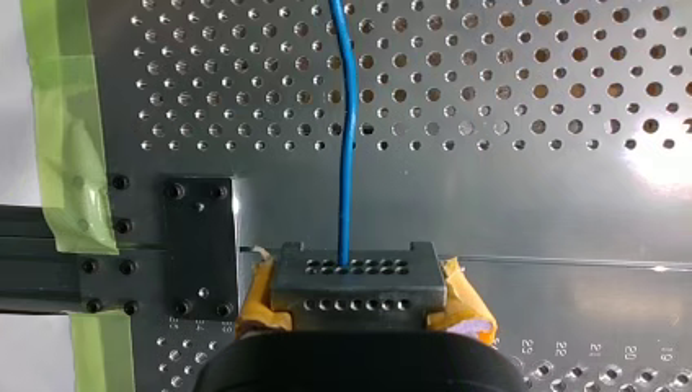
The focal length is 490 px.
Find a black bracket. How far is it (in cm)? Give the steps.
Pixel: (198, 198)
Edge pixels: (198, 178), (202, 318)
Apparent size = √((202 - 198)² + (318 - 178)²) = 140 px
Actual size ≈ 9.7 cm
Depth = focal length × actual size / apparent size = 490 × 9.7 / 140 = 34.0 cm
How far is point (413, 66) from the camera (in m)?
0.292
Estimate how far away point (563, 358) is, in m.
0.306
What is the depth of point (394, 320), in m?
0.127
